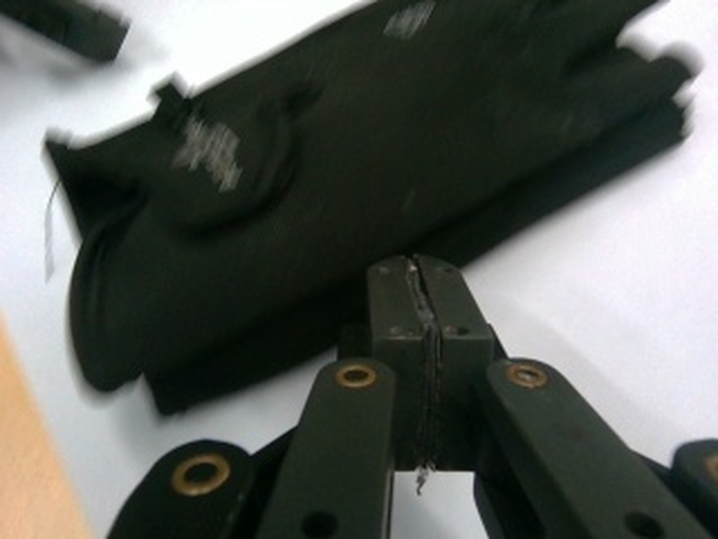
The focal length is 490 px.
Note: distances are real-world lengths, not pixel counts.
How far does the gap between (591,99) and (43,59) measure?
0.705ft

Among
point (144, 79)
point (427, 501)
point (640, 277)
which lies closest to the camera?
point (427, 501)

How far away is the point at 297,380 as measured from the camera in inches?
4.86

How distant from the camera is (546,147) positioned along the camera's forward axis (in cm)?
13.2

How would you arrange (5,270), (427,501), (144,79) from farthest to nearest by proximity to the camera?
(144,79), (5,270), (427,501)

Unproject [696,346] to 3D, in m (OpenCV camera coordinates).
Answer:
(0.090, 0.021, 0.128)

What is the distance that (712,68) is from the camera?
0.176m

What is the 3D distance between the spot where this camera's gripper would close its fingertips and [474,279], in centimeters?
3.9

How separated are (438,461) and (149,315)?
80mm

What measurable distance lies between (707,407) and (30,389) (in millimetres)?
183

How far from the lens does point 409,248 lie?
124 mm

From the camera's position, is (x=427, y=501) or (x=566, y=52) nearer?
(x=427, y=501)

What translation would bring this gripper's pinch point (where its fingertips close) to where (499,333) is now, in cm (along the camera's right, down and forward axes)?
(2.8, 1.1, 2.3)

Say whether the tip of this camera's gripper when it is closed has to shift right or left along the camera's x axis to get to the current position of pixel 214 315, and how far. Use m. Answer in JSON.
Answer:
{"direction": "left", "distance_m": 0.046}

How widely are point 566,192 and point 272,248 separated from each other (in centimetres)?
9.1

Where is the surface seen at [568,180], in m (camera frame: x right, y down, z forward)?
(0.064, -0.027, 0.147)

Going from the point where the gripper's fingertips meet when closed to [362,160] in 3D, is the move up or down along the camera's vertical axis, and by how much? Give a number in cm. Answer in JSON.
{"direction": "up", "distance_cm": 3.6}

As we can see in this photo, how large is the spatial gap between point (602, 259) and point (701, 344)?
3.4 centimetres

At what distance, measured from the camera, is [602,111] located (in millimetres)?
136

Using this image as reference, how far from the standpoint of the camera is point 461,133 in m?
0.134

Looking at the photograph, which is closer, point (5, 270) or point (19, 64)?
point (5, 270)

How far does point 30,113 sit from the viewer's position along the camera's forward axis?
0.192 m

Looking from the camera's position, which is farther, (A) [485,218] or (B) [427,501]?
(A) [485,218]

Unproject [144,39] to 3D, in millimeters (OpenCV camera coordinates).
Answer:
(-92, -99, 209)

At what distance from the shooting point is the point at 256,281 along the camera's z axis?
12.2 centimetres

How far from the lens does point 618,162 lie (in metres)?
0.151
